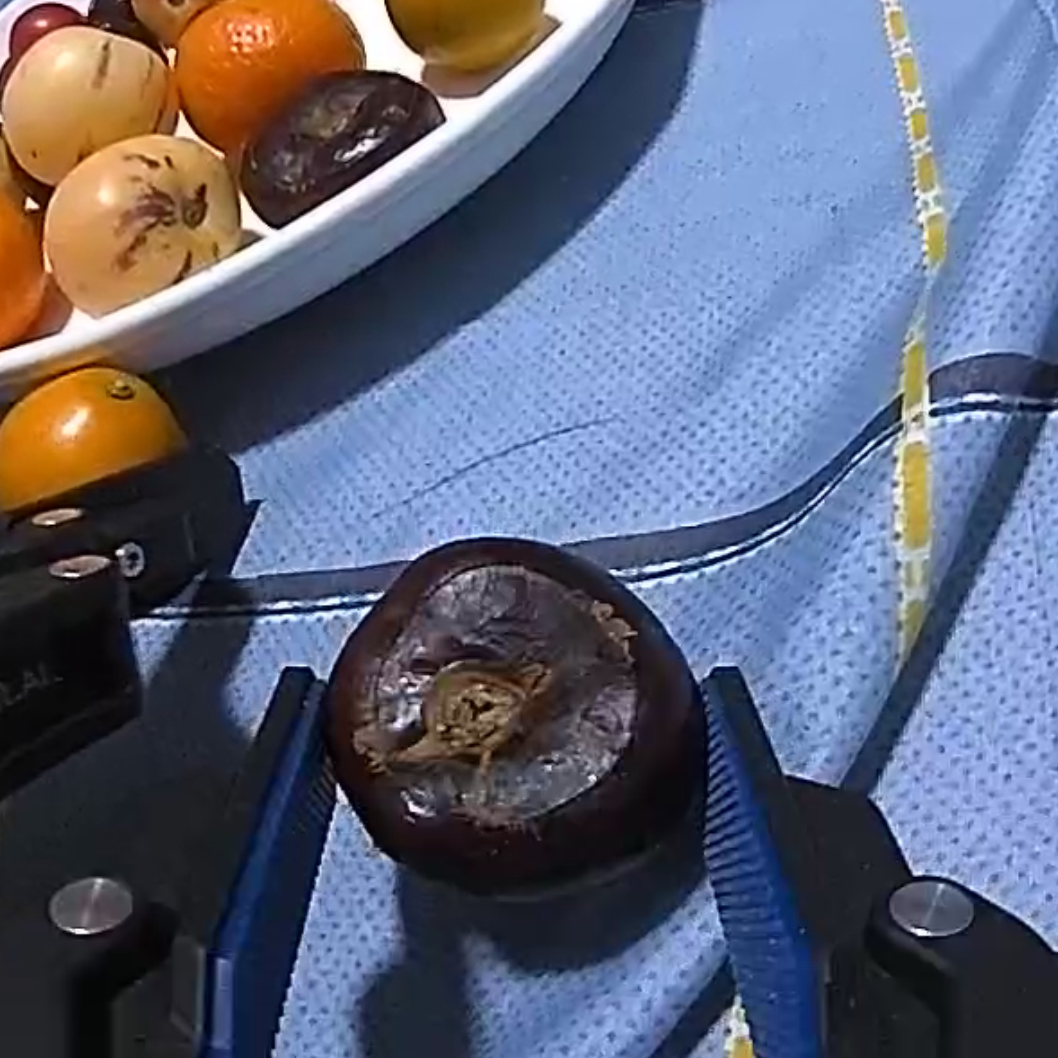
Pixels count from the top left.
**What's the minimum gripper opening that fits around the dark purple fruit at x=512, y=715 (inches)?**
Just about 1.5 inches.

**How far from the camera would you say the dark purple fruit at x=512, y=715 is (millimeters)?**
109 millimeters, roughly.

